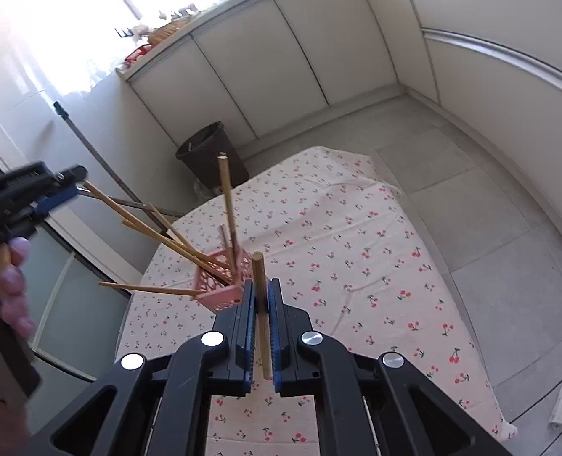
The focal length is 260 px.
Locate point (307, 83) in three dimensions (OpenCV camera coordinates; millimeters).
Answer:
(136, -681, 1086)

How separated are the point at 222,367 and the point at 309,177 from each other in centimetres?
50.1

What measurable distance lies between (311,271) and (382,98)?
115.9cm

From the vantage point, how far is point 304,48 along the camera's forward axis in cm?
96.2

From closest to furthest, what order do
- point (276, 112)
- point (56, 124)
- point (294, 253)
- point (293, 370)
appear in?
point (293, 370)
point (294, 253)
point (56, 124)
point (276, 112)

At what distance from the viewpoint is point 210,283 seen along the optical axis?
356mm

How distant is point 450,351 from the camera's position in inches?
8.59

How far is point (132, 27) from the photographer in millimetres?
1080

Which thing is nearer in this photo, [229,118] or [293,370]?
[293,370]

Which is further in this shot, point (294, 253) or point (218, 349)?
point (294, 253)

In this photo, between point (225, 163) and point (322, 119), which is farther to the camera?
point (322, 119)

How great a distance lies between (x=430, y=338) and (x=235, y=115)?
122.2 centimetres

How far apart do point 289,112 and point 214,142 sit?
1.403 feet

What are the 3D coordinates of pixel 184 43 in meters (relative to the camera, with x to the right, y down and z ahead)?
(-0.422, -0.838, 0.892)

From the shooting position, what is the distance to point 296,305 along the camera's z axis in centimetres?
35.9

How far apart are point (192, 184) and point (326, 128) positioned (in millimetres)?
742

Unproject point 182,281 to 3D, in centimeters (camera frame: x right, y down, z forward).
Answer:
(-20.5, 11.3, 50.7)

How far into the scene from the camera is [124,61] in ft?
3.15

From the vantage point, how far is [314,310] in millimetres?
339

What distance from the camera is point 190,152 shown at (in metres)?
0.99

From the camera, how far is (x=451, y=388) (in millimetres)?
189

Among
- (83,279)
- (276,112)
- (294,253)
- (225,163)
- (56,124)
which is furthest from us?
(276,112)

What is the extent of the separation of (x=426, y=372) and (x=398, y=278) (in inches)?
5.16
